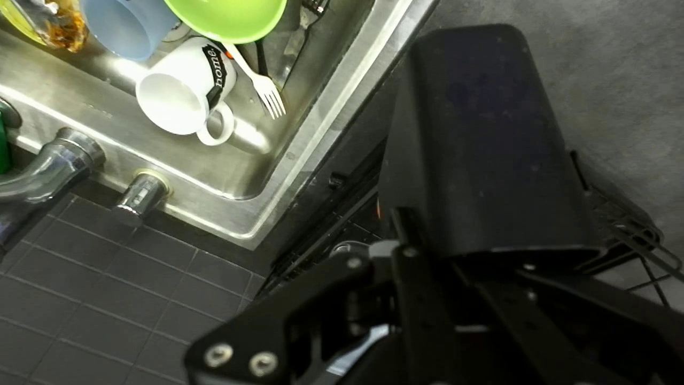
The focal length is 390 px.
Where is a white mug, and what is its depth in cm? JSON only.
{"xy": [184, 87], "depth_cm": 47.1}
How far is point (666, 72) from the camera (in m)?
0.32
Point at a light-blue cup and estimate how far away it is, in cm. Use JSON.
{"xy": [129, 24], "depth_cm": 47.9}
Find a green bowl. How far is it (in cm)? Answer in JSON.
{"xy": [236, 22], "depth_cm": 42.5}
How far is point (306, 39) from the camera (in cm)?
48.8
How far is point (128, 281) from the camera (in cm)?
56.1
